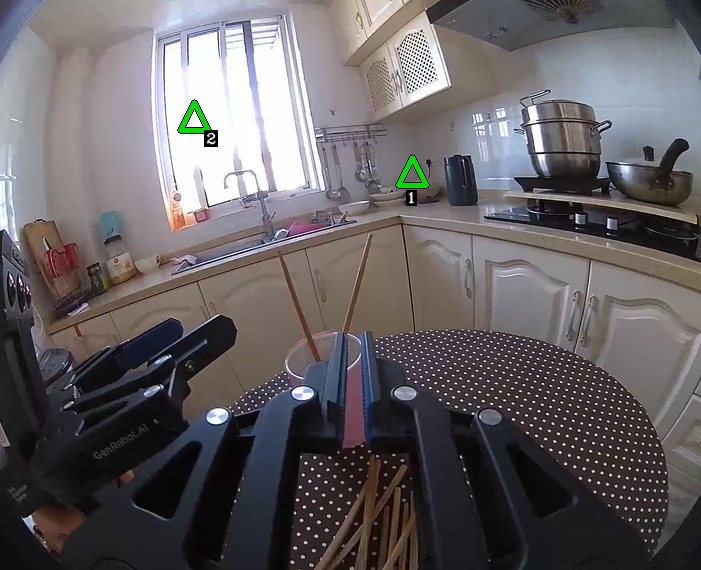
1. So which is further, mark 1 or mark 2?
Mark 1.
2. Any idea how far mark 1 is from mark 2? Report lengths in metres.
Approx. 1.44 meters.
